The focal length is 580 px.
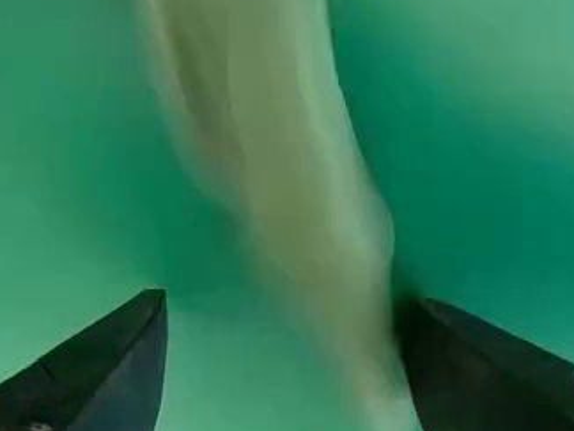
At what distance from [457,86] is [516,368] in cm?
4.6

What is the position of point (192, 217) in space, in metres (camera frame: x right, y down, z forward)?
(-0.018, 0.000, 0.105)

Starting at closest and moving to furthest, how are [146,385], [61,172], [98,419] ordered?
1. [98,419]
2. [146,385]
3. [61,172]

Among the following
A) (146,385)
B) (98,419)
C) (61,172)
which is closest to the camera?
(98,419)

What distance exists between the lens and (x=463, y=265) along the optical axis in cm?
10.6

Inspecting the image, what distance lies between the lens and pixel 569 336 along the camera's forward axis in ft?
0.349

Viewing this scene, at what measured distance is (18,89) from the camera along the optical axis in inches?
4.00

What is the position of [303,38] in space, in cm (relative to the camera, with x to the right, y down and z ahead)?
(0.2, -2.8, 9.3)

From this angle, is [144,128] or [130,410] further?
[144,128]

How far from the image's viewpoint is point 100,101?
10.1 centimetres

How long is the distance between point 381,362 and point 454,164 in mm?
35

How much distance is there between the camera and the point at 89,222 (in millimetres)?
108

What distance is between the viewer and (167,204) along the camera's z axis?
4.14 inches

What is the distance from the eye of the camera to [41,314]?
11.4 cm

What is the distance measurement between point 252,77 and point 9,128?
0.048 metres

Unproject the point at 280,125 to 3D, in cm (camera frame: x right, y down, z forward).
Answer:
(-0.1, -1.5, 9.7)

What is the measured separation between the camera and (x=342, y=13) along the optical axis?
0.094 metres

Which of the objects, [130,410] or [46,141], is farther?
[46,141]

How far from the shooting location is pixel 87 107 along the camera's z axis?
0.101m

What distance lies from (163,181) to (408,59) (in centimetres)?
4.7

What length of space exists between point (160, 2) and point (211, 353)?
66 mm

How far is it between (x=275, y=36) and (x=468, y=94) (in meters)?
0.033
